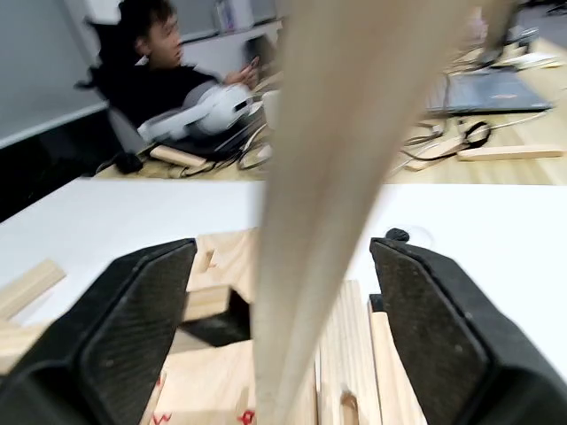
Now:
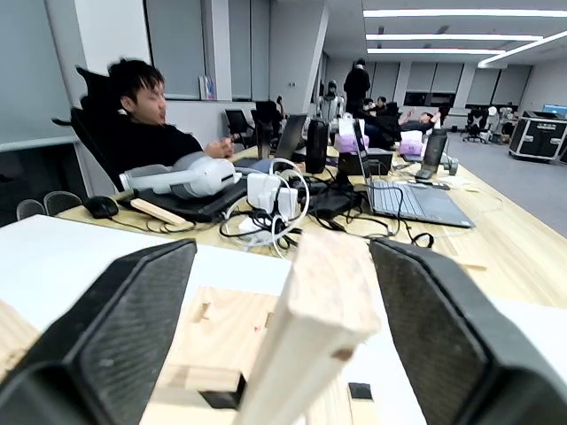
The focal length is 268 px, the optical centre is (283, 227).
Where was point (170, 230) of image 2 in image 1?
[189, 174]
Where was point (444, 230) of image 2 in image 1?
[507, 119]
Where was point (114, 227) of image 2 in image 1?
[140, 180]
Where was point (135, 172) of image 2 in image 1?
[153, 120]
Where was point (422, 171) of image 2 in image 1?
[482, 56]
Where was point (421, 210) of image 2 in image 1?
[478, 100]
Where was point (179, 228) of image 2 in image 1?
[198, 170]
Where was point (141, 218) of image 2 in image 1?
[163, 167]
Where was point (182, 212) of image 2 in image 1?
[201, 153]
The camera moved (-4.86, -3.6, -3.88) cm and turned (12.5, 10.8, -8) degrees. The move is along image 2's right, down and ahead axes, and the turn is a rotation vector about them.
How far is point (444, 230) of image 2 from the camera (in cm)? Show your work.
Same point in image 1: (507, 119)
Lens distortion: small
Without the rotation = (507, 119) rotated by (-12.5, -10.8, 8) degrees = (431, 214)
Shift in y = 214 - 230 = -16 px
Pixels from centre = 214 - 227 = -13 px
Depth = (focal length * move down - pixels from centre * move ahead) / shift = (268 * (-3.6) - (-13) * (-3.88)) / (-16) = (-964.8 - 50.44) / (-16) = -1015.24 / (-16) = 63.5 cm
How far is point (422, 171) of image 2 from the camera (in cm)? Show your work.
Same point in image 1: (482, 56)
Lens distortion: small
Without the rotation = (482, 56) rotated by (-12.5, -10.8, 8) degrees = (413, 162)
Shift in x = 413 - 422 = -9 px, too small to triangulate
Estimated depth: about 116.5 cm
